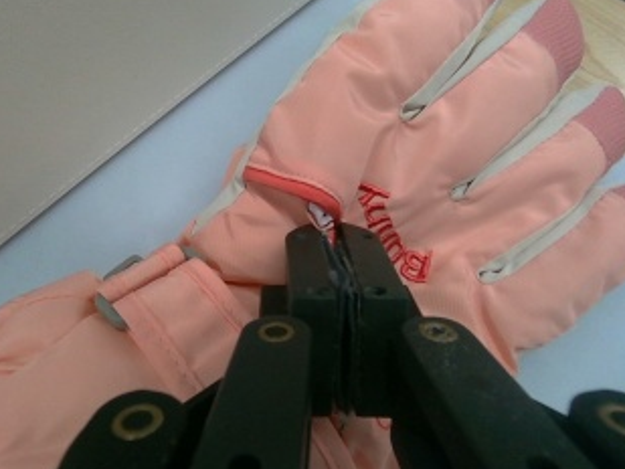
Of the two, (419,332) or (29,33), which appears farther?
(29,33)

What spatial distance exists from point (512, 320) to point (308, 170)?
0.07 m

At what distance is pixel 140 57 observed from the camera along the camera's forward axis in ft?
0.44

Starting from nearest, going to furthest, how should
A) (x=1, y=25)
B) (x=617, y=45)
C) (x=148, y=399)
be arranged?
(x=148, y=399) < (x=1, y=25) < (x=617, y=45)

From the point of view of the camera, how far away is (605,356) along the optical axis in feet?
0.44

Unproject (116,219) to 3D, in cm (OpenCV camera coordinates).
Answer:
(-6.6, -0.5, 14.4)

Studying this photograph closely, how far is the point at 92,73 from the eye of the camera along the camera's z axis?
0.12m

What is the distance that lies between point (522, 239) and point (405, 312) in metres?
0.07

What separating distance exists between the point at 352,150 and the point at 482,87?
4.3 centimetres

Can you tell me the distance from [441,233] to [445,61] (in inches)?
1.88

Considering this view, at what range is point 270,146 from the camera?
0.11m

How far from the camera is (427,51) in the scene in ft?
0.39

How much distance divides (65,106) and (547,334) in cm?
14.8

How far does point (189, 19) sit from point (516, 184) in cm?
11.2

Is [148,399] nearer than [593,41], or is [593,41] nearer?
[148,399]

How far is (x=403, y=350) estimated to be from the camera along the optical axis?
0.229 ft

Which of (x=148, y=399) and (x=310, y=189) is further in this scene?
(x=310, y=189)

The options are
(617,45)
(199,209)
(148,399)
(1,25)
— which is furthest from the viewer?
(617,45)

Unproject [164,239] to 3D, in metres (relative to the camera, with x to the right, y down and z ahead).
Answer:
(-0.049, 0.002, 0.143)

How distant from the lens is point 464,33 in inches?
4.84

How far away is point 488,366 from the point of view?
2.49 inches

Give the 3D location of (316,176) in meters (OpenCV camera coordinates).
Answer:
(0.001, -0.014, 0.109)

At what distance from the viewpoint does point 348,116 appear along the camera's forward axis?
112mm
